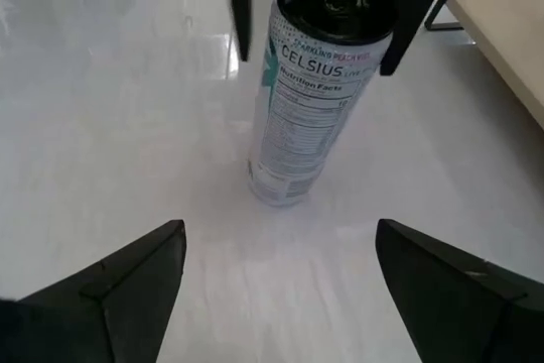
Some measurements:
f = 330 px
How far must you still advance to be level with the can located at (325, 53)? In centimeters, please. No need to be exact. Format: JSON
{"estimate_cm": 5}
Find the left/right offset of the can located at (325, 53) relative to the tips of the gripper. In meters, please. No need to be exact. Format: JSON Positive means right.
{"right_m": 0.02}
